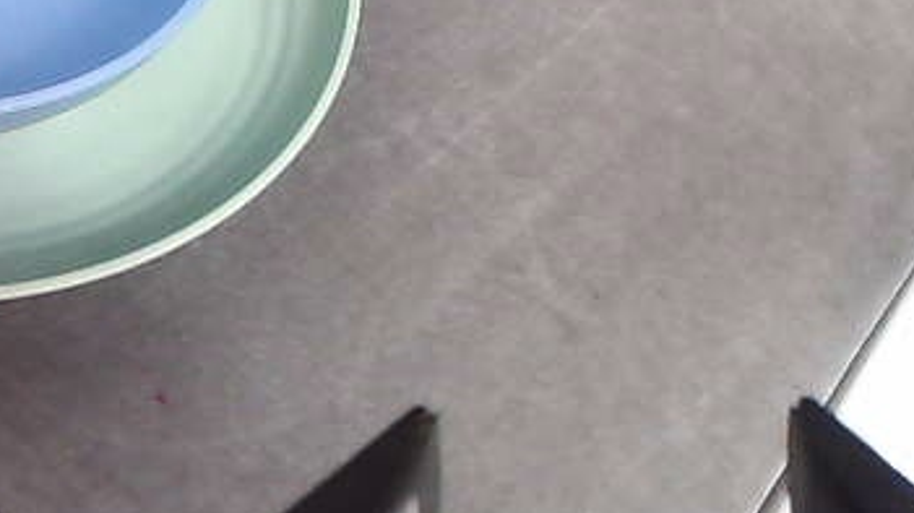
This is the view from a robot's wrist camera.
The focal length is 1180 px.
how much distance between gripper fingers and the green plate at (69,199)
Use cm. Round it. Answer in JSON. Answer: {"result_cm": 21}
